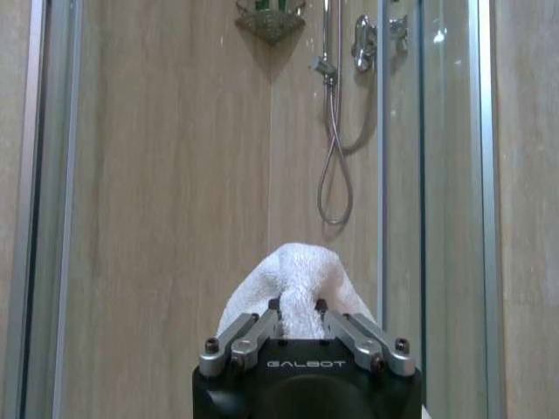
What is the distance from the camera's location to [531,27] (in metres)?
0.65

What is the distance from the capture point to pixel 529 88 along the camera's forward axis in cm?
64.4

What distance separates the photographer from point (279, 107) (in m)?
1.25

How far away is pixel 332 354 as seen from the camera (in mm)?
131

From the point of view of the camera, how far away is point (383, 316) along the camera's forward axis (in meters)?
0.88

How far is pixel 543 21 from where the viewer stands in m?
0.64

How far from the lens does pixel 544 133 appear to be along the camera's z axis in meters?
0.63
